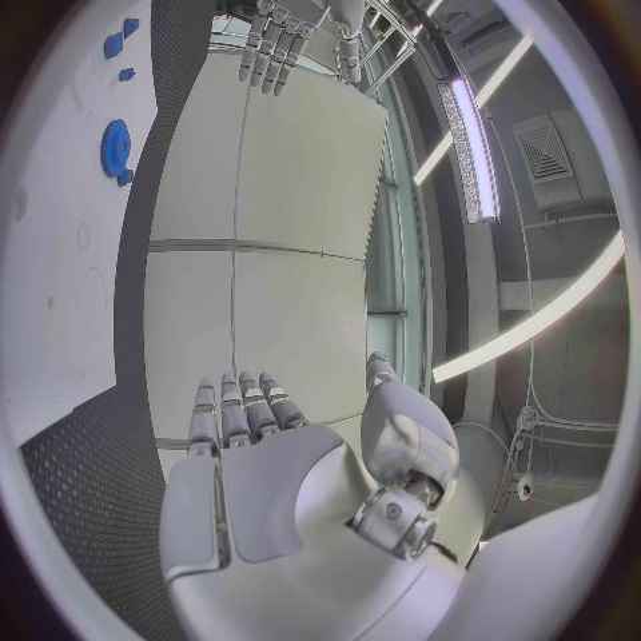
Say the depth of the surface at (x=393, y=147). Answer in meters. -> 1.840 m
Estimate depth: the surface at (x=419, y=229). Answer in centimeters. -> 166.0 cm
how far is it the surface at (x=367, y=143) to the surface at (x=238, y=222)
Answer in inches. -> 38.0 in
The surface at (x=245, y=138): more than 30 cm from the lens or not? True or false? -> True
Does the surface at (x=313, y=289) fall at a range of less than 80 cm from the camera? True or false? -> False
